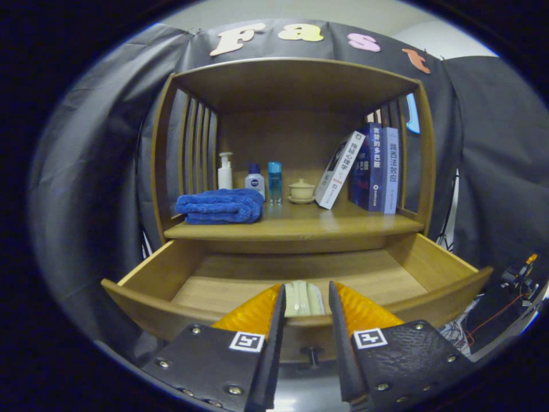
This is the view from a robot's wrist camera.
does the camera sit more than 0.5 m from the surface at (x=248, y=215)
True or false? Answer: False
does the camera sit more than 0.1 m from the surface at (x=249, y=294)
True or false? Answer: True
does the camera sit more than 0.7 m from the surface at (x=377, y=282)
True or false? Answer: False
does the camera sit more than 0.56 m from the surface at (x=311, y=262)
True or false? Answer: False
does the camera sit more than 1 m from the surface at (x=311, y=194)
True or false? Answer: False
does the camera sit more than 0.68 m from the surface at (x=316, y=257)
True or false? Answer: False
